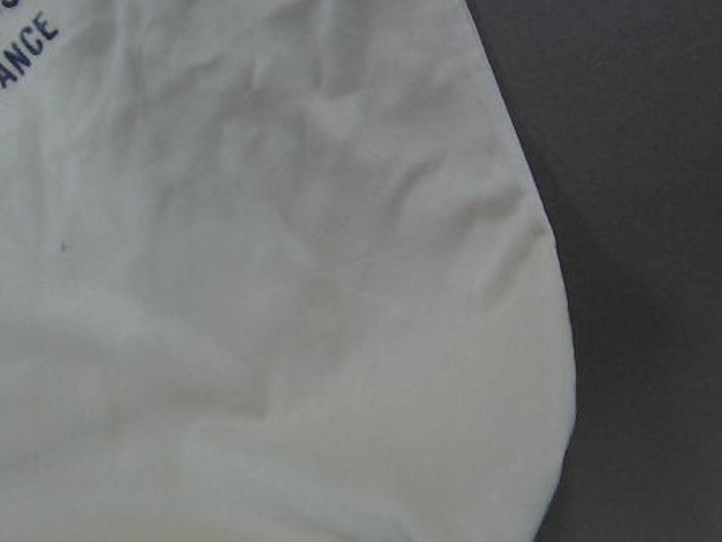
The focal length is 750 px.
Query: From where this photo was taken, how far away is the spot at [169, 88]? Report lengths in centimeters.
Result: 23.2
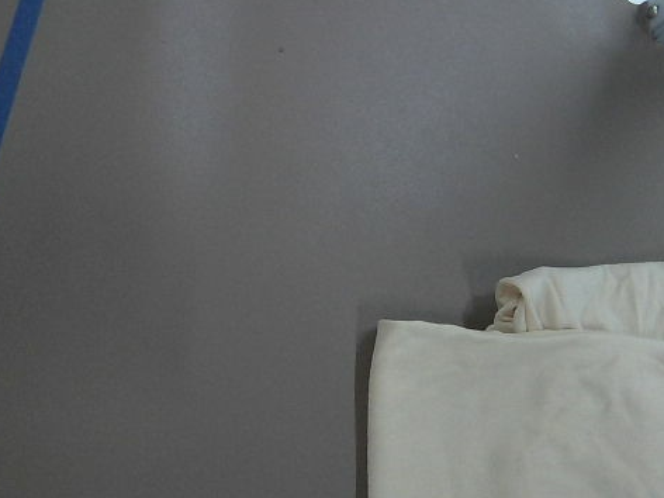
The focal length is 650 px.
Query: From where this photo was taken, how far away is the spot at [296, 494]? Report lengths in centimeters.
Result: 26.7
